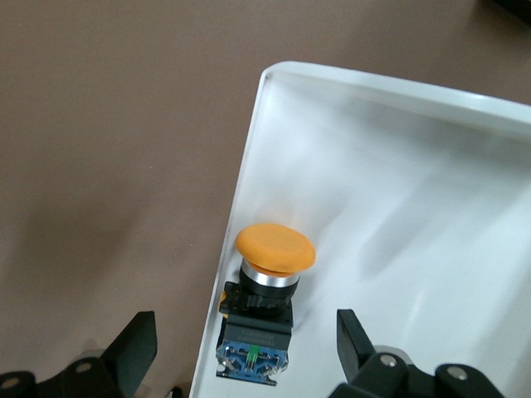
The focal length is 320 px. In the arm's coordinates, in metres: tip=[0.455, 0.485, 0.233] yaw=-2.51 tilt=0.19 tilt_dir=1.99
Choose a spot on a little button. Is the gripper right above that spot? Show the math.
Little button: pixel (264, 298)
Spot straight below the gripper: (246, 317)
Offset right in the picture ≈ 0.010 m
Offset up in the picture ≈ 0.017 m
Picture right, in the arm's axes = (cos(yaw), sin(yaw)) = (cos(-2.51), sin(-2.51)) = (-0.807, -0.590)
Picture up, in the arm's axes = (-sin(yaw), cos(yaw)) = (0.590, -0.807)
Move = offset right · picture right + offset up · picture up = 0.010 · (-0.807, -0.590) + 0.017 · (0.590, -0.807) = (0.002, -0.020) m
Target = tip + move = (0.455, 0.485) + (0.002, -0.020) = (0.457, 0.465) m
Distance to move = √(0.002² + (-0.020)²) = 0.02010 m
Lined up (within 0.02 m)? 0.02010 ≥ 0.02, so no
